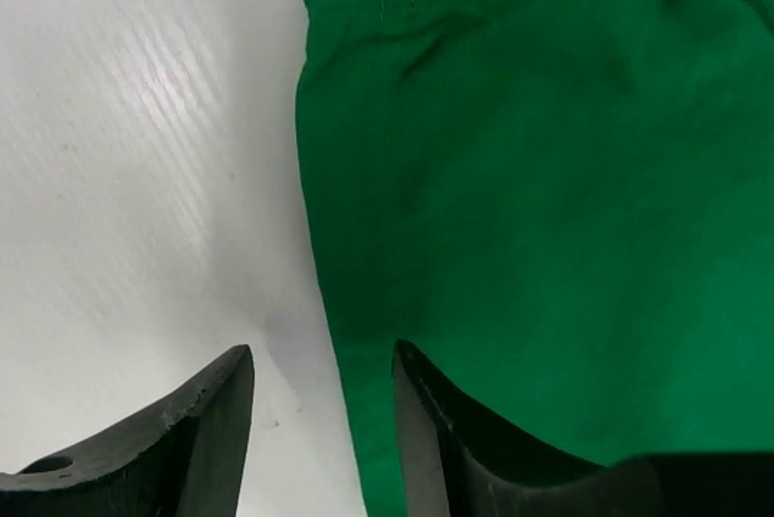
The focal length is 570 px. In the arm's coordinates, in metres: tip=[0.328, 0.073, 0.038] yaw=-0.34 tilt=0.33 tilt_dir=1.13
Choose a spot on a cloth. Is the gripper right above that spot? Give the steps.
Cloth: pixel (551, 170)
Going straight down, the gripper lands at: (322, 327)
Gap right in the picture: about 0.056 m
Gap up in the picture: about 0.046 m
Picture right, in the arm's axes = (cos(yaw), sin(yaw)) = (cos(-0.34), sin(-0.34)) = (0.943, -0.333)
Picture up, in the arm's axes = (-sin(yaw), cos(yaw)) = (0.333, 0.943)
Move = gap right * picture right + gap up * picture up = 0.056 * (0.943, -0.333) + 0.046 * (0.333, 0.943) = (0.068, 0.025) m
Goal = tip + move = (0.328, 0.073) + (0.068, 0.025) = (0.396, 0.098) m
Distance to move = sqrt(0.068^2 + 0.025^2) = 0.072 m
Lined up (within 0.02 m)? 0.072 >= 0.02, so no
